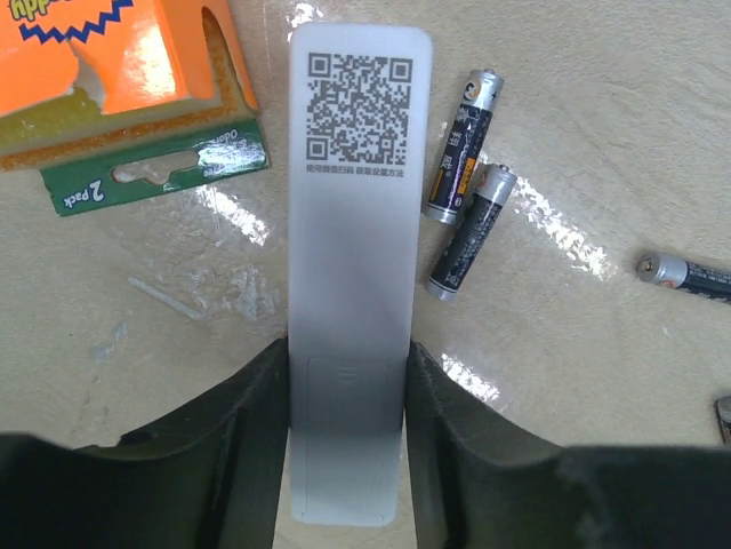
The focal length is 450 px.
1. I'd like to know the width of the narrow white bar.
approx. 34 millimeters
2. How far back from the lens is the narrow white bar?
approx. 116 millimeters
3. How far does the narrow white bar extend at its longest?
approx. 145 millimeters
